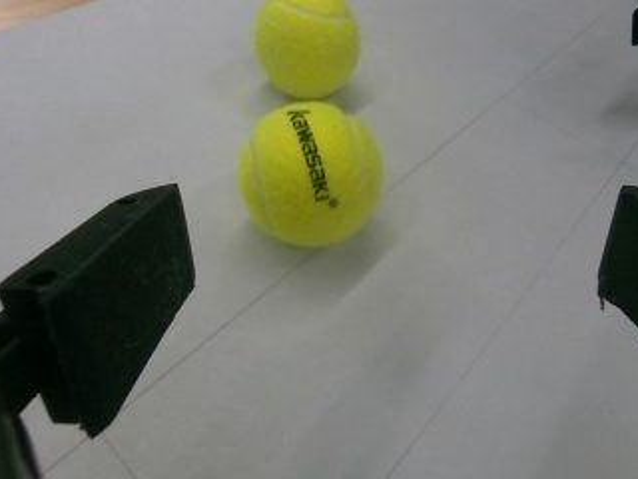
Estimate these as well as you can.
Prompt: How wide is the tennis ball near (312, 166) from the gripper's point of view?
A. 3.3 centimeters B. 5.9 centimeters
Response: B

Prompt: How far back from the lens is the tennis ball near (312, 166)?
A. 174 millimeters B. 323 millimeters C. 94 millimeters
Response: A

